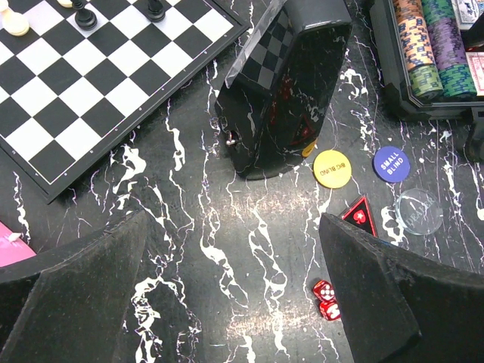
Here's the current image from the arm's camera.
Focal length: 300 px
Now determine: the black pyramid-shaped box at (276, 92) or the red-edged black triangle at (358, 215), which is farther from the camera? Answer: the red-edged black triangle
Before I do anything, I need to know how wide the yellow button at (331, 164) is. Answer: 4.7cm
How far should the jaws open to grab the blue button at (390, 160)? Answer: 4.8cm
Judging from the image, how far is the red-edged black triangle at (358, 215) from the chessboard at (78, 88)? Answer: 35.6cm
